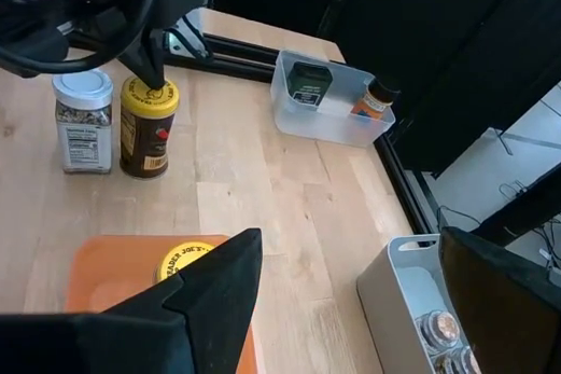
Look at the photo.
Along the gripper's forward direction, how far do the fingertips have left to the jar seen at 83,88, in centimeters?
Looks like 20.3 centimeters.
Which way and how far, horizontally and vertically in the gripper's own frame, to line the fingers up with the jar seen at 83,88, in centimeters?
You'd move 20.8 centimeters left and 2.6 centimeters up.
